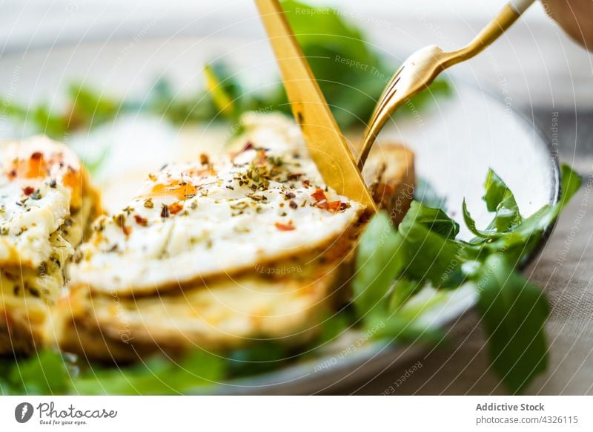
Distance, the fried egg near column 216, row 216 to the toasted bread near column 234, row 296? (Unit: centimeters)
2.5 cm or so.
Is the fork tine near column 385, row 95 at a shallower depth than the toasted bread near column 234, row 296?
No
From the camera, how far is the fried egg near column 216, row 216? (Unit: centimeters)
Roughly 25.7 cm.
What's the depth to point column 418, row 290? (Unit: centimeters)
Point column 418, row 290 sits about 25.7 cm away.
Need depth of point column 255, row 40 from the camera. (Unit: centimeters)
33.3 cm from the camera.
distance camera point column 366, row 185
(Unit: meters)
I'd estimate 0.279 m.
